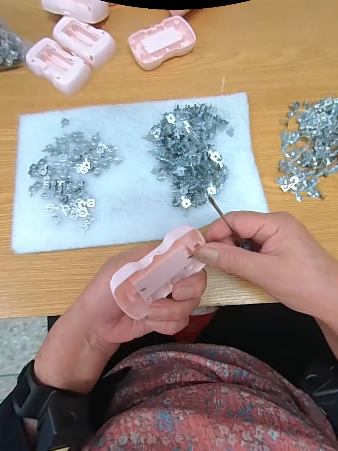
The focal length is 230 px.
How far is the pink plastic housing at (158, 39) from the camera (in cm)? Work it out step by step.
Edges: (133, 56), (192, 28)
True span ≈ 9.4 cm
Apparent span = √((192 − 133)² + (56 − 28)²) = 65 px
Distance = focal length × true span ÷ apparent span = 230 × 9.4 ÷ 65 = 33.3 cm
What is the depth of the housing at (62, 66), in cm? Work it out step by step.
Edges: (31, 47), (84, 84)
True span ≈ 9.0 cm
Apparent span = √((84 − 31)² + (84 − 47)²) = 65 px
Distance = focal length × true span ÷ apparent span = 230 × 9.0 ÷ 65 = 31.8 cm
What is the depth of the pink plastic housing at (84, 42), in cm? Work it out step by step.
Edges: (58, 21), (110, 57)
True span ≈ 9.1 cm
Apparent span = √((110 − 58)² + (57 − 21)²) = 63 px
Distance = focal length × true span ÷ apparent span = 230 × 9.1 ÷ 63 = 33.2 cm
